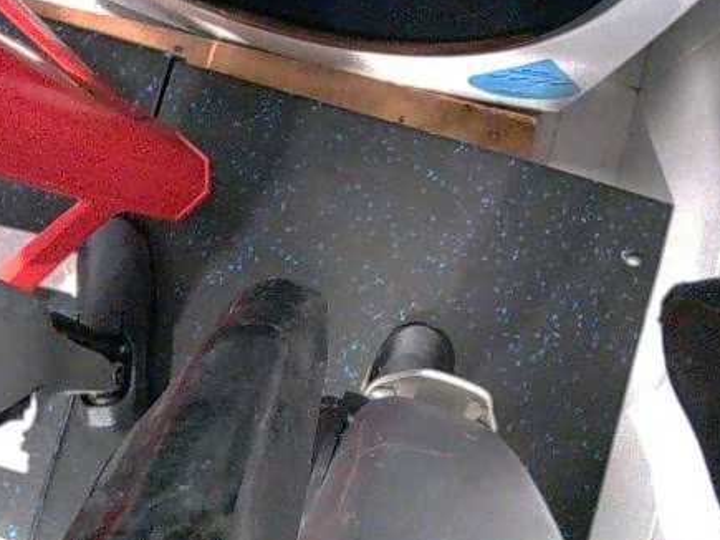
Question: How far off is point (x=679, y=153) from whoever took this picture?
Answer: 66.3 centimeters

Question: How far off is point (x=325, y=239) from whoever took this picture?
Answer: 63.7 centimeters

Question: How far off is point (x=235, y=189) from whoever took this picture?
Answer: 64.2 centimeters

Question: How far off is point (x=48, y=135) from whoever took this picture?
Answer: 43.7 centimeters

Question: How far off is point (x=111, y=386) from whoever took this picture?
Answer: 58.5 centimeters

